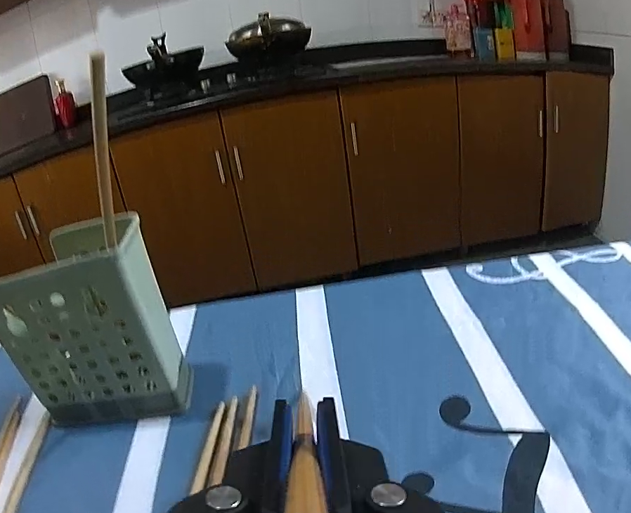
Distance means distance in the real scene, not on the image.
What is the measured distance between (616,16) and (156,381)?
194.0 centimetres

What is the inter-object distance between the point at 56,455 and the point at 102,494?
0.217ft

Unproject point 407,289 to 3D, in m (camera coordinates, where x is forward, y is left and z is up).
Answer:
(0.419, -0.091, -0.031)

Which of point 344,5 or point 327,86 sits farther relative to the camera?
point 344,5

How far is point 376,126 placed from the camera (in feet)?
4.515

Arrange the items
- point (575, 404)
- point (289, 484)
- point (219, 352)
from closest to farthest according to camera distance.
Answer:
point (289, 484), point (575, 404), point (219, 352)

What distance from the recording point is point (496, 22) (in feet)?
5.402

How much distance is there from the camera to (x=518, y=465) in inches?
8.76

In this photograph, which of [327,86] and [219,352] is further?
[327,86]

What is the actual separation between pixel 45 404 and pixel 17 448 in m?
0.053

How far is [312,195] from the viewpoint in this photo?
1449mm

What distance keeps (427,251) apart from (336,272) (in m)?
0.358

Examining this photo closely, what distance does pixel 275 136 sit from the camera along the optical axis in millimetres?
1341

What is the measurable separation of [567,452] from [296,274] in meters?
1.372

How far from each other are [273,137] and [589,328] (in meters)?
1.169

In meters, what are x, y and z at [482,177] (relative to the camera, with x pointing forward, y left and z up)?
(1.506, -0.616, 0.304)

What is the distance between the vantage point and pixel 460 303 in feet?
1.271

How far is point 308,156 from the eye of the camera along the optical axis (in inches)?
54.59

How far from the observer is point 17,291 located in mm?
232

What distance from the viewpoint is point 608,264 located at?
16.31 inches

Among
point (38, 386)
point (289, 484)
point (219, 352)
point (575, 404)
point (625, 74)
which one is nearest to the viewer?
point (289, 484)

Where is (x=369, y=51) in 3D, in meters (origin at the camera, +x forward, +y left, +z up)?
(1.765, -0.240, 0.918)

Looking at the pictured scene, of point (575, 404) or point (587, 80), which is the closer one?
point (575, 404)
